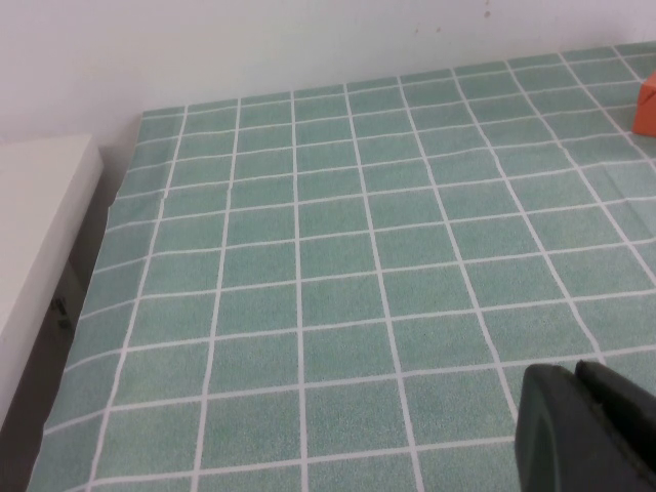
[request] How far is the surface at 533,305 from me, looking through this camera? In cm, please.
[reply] The depth is 37.9 cm.
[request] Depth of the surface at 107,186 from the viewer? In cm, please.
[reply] Close to 65.1 cm.
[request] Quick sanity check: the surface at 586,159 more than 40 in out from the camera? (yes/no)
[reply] no
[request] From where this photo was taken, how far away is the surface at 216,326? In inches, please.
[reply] Estimated at 15.3 in.
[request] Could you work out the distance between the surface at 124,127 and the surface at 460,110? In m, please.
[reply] It's about 0.326 m.
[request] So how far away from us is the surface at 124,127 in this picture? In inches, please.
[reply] Estimated at 24.4 in.
